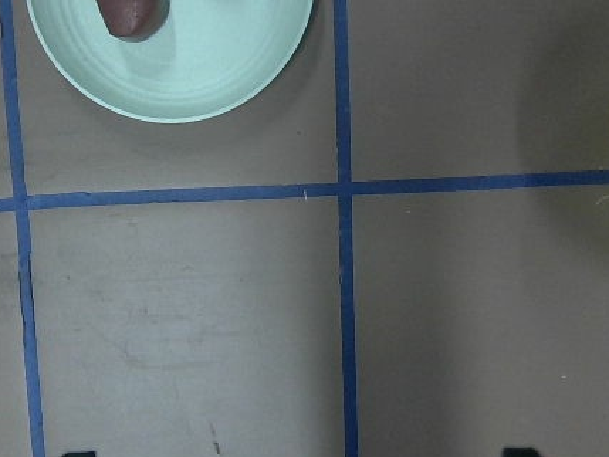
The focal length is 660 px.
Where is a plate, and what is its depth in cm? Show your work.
Location: (237, 17)
Opposite edges: (29, 4), (311, 4)
Size in pixels = 311 - 29 = 282 px
Physical size ≈ 19.5 cm
Distance = focal length × physical size / size in pixels = 660 × 19.5 / 282 = 45.6 cm
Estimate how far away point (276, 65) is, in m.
0.453
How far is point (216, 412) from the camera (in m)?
0.504
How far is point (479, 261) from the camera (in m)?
0.486
